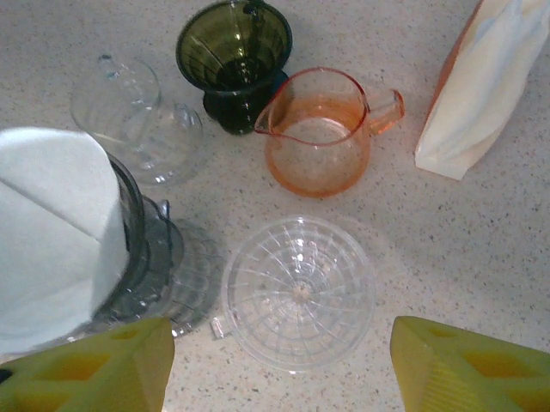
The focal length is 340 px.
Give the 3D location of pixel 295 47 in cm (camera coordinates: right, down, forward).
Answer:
(2.2, -19.0, 39.2)

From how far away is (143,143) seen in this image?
37.2cm

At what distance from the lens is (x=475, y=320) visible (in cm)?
29.0

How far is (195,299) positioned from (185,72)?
0.679 ft

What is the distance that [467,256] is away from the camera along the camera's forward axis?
1.006 ft

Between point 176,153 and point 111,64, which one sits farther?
point 111,64

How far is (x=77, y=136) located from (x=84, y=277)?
0.089 metres

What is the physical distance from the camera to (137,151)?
370mm

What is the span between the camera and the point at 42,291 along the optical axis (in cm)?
18.3

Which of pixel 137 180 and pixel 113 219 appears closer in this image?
pixel 113 219

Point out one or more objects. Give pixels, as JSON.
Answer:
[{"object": "clear ribbed dripper", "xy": [298, 292]}]

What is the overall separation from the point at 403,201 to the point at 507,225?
9.6 centimetres

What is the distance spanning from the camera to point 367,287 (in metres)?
0.282

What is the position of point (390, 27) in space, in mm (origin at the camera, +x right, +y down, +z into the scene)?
(133, -212, 389)

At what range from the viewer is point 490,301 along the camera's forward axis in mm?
294

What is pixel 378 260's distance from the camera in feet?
1.027

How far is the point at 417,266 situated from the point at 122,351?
28.8cm

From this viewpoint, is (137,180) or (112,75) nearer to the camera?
(137,180)
